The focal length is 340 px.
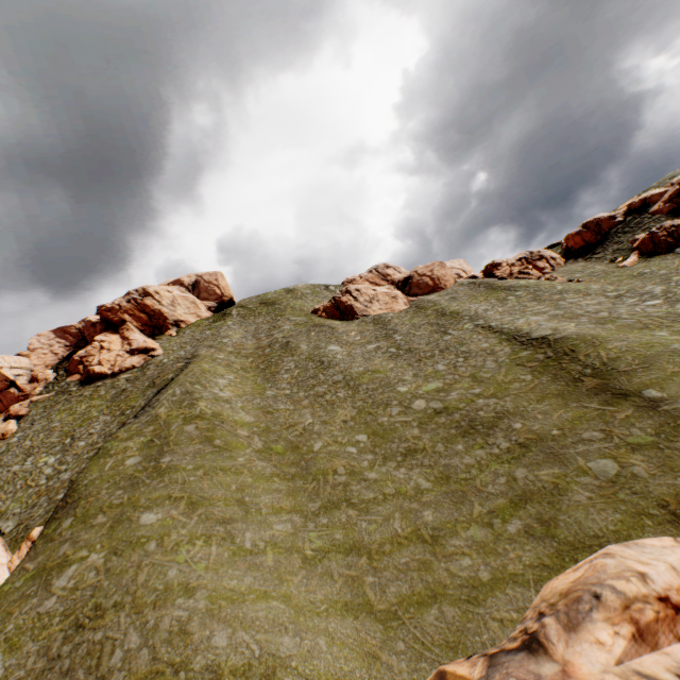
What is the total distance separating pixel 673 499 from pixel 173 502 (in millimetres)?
24836

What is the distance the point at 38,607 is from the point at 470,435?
24.2 metres

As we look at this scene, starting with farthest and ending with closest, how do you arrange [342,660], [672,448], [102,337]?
[102,337] > [672,448] > [342,660]

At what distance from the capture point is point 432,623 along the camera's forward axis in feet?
42.9

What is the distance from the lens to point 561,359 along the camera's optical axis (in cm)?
2617

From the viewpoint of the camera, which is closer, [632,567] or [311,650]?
[632,567]

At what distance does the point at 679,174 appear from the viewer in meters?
51.1

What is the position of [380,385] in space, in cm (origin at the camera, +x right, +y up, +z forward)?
(396, -437, 3294)

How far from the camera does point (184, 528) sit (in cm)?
1808

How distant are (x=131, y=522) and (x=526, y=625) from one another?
1946 cm

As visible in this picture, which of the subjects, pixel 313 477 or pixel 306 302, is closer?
pixel 313 477

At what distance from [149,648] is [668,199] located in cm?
7074

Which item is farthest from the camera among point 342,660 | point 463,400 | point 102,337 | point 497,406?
point 102,337

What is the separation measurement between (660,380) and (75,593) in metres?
32.9

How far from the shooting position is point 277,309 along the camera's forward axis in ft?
224

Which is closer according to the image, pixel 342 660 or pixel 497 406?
pixel 342 660

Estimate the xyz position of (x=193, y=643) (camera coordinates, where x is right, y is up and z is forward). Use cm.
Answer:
(-522, -1084, 1215)

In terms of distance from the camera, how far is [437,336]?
3947cm

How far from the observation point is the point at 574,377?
23984mm

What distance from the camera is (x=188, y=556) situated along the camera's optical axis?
1620 centimetres

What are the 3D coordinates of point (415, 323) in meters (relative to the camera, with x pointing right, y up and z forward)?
(10.19, 2.21, 45.59)

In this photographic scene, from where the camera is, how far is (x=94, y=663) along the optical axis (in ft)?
40.6

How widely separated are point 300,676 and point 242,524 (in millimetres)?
8521
